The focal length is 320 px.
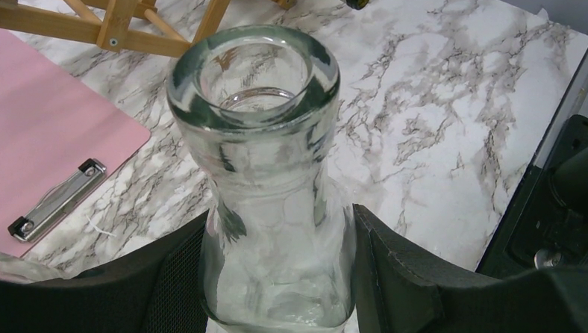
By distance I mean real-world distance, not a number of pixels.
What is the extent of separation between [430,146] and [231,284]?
1.018ft

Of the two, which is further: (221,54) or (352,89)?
(352,89)

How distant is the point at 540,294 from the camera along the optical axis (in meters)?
0.035

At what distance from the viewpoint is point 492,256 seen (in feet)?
0.965

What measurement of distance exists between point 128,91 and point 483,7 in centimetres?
49.5

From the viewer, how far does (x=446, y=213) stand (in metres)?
0.315

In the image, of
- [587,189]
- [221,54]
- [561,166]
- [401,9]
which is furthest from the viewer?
[401,9]

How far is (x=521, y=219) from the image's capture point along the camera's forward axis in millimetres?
306

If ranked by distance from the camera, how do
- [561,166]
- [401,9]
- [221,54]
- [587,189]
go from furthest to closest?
[401,9] → [561,166] → [587,189] → [221,54]

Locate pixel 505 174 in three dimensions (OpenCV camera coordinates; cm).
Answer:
(22.3, 0.8, 33.3)

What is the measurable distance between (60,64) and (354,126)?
379 mm

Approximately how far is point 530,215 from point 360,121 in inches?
7.63

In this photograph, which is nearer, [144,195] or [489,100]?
[144,195]

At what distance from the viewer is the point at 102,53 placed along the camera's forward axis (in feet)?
1.399

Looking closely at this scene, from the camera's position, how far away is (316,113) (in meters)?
0.069

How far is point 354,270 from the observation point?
4.75 inches

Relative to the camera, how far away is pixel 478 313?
0.046 metres

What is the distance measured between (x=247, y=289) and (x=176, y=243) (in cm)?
2.5

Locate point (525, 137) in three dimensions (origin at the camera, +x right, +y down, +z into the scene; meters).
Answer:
(0.260, -0.032, 0.354)

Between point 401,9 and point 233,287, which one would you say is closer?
point 233,287

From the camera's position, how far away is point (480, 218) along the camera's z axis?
1.022 feet

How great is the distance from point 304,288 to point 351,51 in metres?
0.380

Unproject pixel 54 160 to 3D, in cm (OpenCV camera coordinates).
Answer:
(-25.7, -0.7, 34.9)
